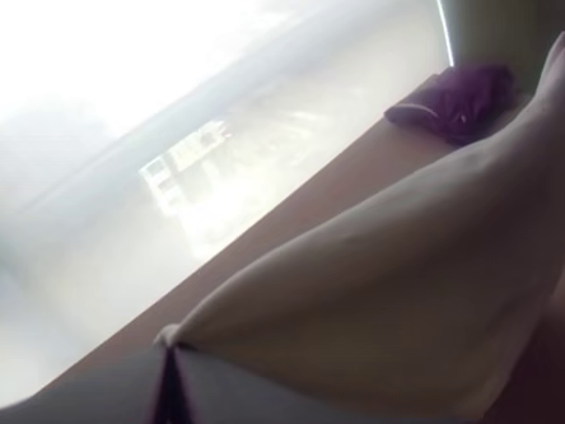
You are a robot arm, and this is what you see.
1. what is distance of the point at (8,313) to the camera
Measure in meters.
0.717 m from the camera.
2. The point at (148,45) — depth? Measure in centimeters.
Somewhere near 75.1 cm.
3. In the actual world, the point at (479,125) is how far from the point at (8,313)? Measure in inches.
39.3 in or so.
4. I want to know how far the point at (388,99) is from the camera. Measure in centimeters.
Depth: 117.1 cm.
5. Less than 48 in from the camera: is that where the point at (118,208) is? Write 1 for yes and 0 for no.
1
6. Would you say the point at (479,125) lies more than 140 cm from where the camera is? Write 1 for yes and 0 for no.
0
